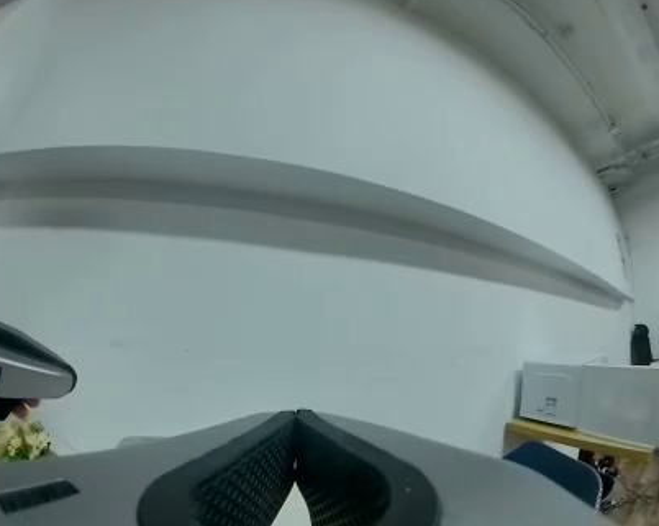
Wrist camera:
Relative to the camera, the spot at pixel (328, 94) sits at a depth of 0.67 meters.
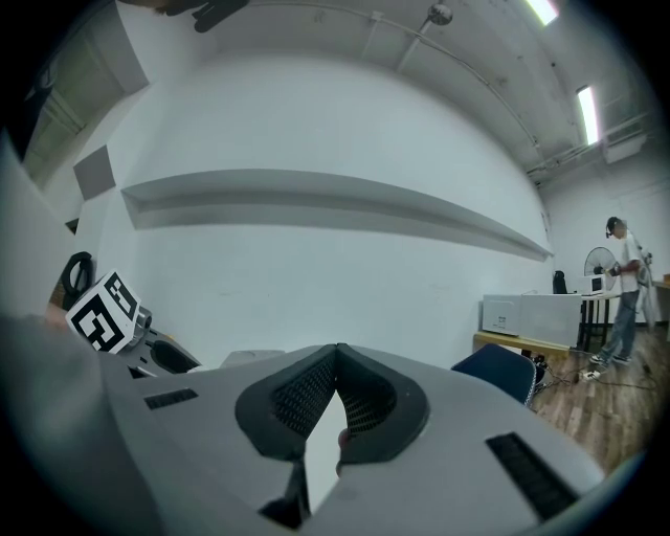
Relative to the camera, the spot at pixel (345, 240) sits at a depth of 0.68 meters.
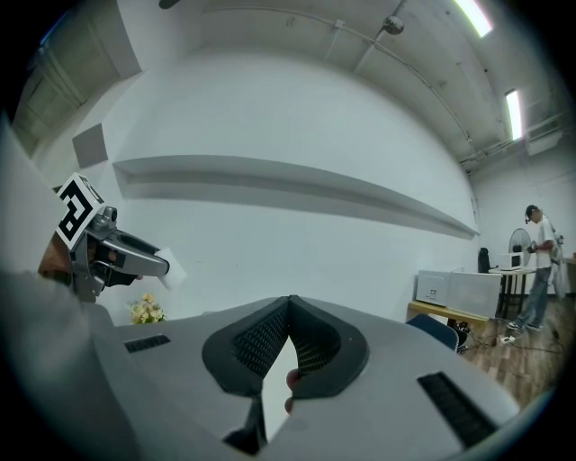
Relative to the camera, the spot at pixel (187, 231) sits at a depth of 0.55 meters.
